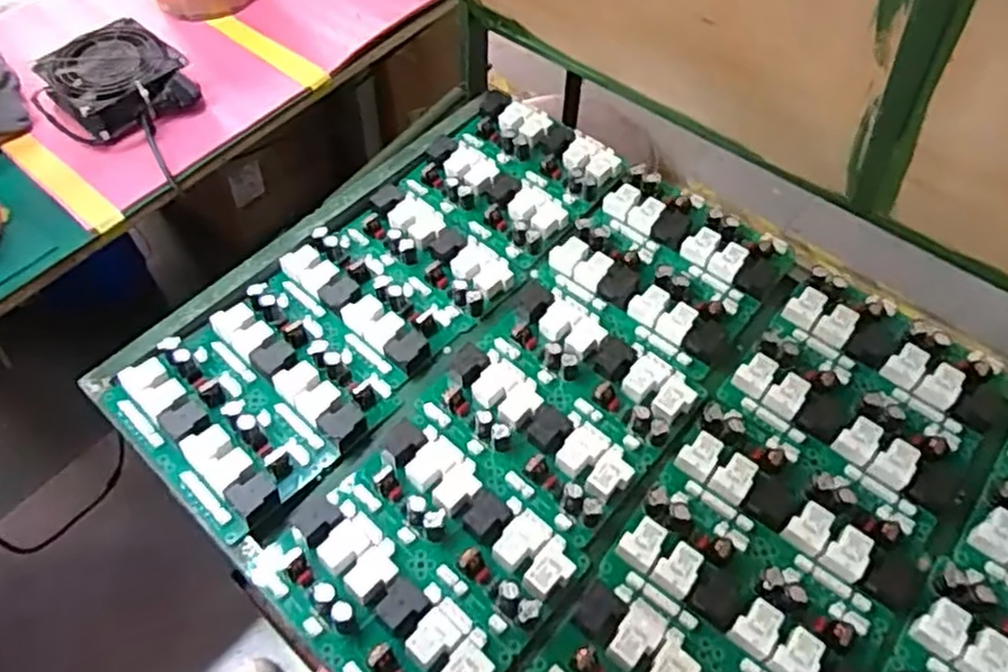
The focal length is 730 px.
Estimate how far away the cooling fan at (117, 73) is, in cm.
77.1
